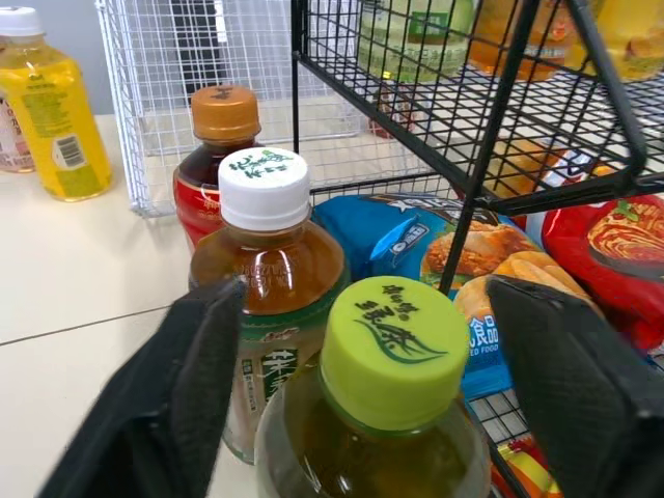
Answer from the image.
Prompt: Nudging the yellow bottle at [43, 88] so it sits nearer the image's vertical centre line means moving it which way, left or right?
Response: right

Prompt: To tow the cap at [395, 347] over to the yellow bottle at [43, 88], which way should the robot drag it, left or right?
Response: left

